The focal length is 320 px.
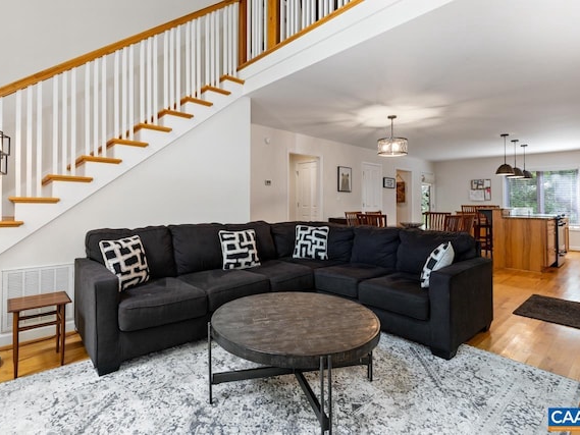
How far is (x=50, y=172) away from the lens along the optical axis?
315 cm

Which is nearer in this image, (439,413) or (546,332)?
(439,413)

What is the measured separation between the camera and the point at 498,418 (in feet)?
5.62

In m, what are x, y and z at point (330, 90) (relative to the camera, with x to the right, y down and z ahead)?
(0.47, -1.50, 3.80)

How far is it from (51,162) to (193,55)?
1910mm

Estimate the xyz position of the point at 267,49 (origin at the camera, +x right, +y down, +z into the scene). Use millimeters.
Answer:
(-265, -1947, 3703)

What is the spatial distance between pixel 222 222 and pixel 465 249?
8.57ft

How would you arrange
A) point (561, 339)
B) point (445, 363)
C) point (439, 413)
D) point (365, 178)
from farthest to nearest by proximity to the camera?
point (365, 178) → point (561, 339) → point (445, 363) → point (439, 413)

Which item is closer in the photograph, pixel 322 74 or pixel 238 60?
pixel 322 74

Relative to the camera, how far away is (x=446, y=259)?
101 inches

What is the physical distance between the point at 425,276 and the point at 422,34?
1.91 m

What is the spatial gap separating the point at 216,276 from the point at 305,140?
3999mm

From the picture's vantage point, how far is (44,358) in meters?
2.28

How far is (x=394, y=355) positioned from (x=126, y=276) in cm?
210

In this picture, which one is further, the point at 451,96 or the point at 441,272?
the point at 451,96

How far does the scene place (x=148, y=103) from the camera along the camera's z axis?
129 inches

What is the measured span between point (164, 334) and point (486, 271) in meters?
2.63

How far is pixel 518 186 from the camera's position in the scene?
868cm

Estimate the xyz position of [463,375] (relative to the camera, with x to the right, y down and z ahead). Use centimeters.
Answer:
(113, 103, 214)

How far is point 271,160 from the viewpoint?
217 inches

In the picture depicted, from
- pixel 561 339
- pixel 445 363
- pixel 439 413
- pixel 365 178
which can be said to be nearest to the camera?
pixel 439 413

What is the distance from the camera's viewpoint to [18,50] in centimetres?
316

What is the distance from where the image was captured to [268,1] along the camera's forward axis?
3811mm
